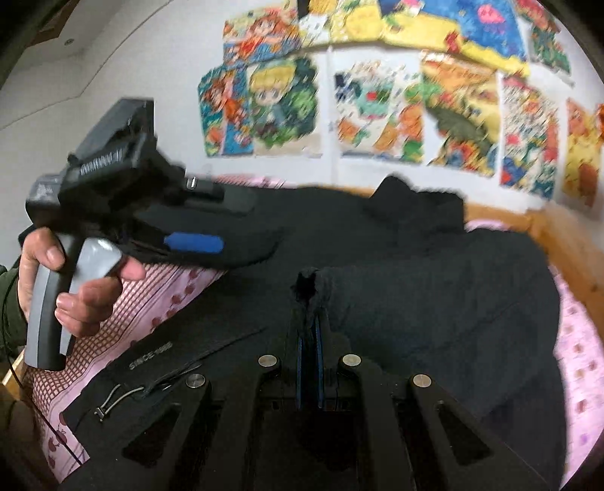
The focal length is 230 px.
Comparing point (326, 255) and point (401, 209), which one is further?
point (401, 209)

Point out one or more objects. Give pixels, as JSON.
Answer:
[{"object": "drawcord", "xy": [125, 397]}, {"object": "large black jacket", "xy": [434, 302]}]

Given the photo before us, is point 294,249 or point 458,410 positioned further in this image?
point 294,249

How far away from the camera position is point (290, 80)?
602 mm

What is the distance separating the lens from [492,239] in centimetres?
35.7

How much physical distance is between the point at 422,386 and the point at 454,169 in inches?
28.89

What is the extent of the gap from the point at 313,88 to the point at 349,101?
12.3 centimetres

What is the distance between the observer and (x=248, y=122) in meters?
0.739

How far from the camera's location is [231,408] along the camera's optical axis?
0.055 meters

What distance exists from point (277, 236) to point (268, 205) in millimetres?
84

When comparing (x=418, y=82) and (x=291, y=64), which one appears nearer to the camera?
(x=418, y=82)

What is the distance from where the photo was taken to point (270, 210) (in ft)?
1.490

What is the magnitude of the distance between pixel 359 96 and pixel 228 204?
2.132 feet

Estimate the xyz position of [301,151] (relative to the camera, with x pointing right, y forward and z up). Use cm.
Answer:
(-0.8, 73.7, 35.2)

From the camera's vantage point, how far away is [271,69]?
0.593 meters

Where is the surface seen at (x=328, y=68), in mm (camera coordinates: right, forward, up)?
(75, 543, 574)

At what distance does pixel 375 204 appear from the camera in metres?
0.494

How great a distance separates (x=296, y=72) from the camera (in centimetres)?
58.0
